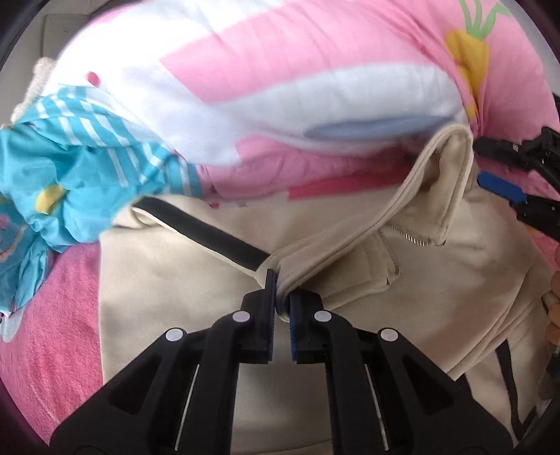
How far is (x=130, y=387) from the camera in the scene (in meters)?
0.04

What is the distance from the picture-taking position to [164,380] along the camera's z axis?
0.133ft

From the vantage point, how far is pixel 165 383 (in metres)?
0.04

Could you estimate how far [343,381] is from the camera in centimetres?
4.1

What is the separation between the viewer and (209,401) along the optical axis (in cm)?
3.6

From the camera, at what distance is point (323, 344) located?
64 mm
